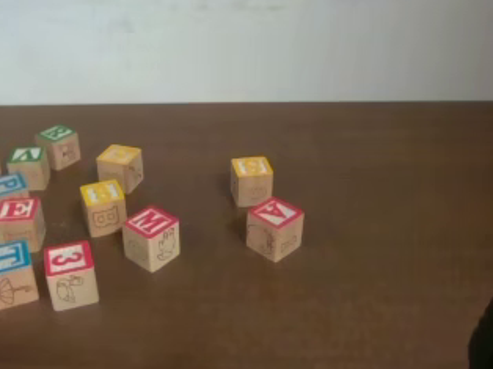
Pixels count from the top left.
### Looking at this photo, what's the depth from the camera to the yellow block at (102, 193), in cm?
Approximately 39.9 cm

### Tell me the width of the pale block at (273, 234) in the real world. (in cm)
Approximately 4.1 cm

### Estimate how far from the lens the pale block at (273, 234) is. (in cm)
Approximately 36.0 cm

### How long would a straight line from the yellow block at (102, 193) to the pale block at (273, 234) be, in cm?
Approximately 13.5 cm

